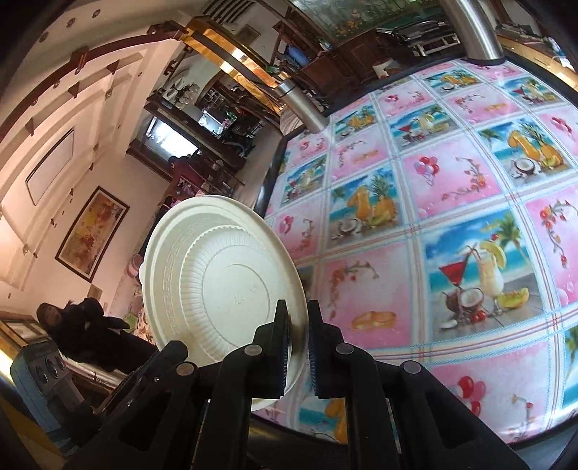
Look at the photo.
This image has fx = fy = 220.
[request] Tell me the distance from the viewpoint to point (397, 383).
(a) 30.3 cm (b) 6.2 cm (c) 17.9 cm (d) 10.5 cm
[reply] b
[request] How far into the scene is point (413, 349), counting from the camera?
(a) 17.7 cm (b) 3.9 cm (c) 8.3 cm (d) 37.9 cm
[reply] a
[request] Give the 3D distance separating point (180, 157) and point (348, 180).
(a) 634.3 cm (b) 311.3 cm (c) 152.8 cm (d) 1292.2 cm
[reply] b
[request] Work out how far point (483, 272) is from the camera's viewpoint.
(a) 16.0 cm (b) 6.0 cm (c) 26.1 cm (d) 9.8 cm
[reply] a
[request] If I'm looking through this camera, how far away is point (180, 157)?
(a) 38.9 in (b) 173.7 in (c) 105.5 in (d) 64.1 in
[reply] c
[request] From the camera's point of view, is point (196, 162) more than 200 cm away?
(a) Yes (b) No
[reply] a
